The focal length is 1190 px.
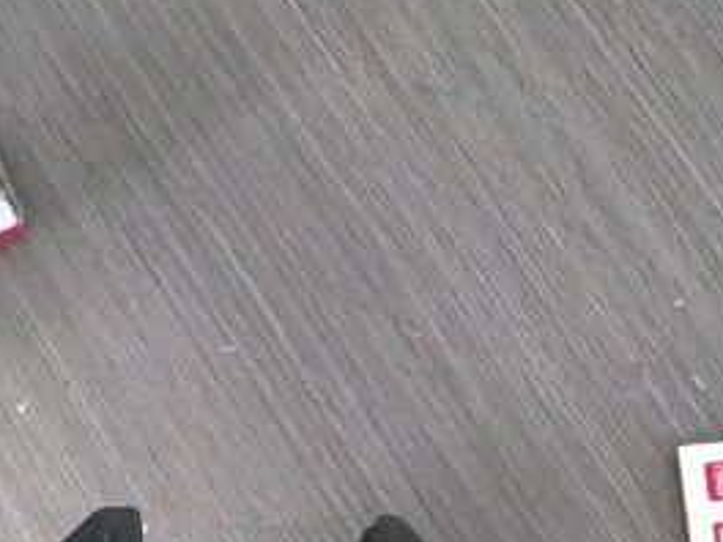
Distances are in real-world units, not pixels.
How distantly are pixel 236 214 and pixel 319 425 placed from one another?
61mm

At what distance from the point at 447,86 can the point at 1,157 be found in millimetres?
122

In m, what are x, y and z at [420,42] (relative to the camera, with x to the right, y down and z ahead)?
(0.015, -0.062, 0.335)

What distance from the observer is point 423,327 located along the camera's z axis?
1.033 ft

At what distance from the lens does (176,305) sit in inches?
12.23

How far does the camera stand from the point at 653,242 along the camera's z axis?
326 millimetres

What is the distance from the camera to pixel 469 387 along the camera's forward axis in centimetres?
31.2

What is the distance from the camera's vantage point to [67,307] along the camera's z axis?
30.8 cm

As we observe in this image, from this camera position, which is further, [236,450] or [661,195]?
[661,195]

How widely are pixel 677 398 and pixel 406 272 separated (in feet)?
0.257

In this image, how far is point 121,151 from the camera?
32.0 centimetres

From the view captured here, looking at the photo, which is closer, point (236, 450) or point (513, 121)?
point (236, 450)

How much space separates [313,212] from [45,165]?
0.240ft

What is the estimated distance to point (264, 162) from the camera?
12.69 inches

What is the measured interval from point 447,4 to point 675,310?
104 millimetres

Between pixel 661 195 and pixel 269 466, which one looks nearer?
pixel 269 466

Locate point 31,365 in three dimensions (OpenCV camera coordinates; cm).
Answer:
(-8.7, 2.5, 30.3)

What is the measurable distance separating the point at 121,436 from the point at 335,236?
0.077m

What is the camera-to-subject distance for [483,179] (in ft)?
1.071

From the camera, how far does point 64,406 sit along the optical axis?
0.301 meters

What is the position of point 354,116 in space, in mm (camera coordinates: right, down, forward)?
(-3, -41, 328)
